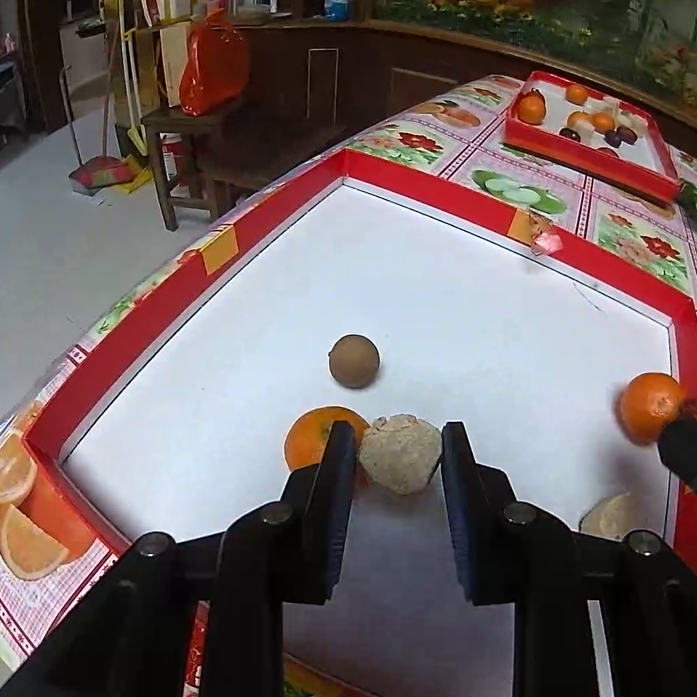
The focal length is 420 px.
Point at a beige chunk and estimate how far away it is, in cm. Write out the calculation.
Pixel: (400, 446)
Edge pixels: (364, 436), (435, 468)
Size in the image = sqrt((435 - 364)^2 + (468 - 436)^2) = 78 px
True size ≈ 2.2 cm
Distance from the camera = focal length * true size / size in the image = 420 * 2.2 / 78 = 11.8 cm
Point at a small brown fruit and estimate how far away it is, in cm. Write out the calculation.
Pixel: (355, 357)
Edge pixels: (354, 334), (354, 388)
Size in the image = 388 - 334 = 54 px
True size ≈ 2.2 cm
Distance from the camera = focal length * true size / size in the image = 420 * 2.2 / 54 = 17.1 cm
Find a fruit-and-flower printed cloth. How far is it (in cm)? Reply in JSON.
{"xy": [456, 147], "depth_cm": 37.4}
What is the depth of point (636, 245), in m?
0.309
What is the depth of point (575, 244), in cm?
24.5
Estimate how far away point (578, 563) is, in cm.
6.2
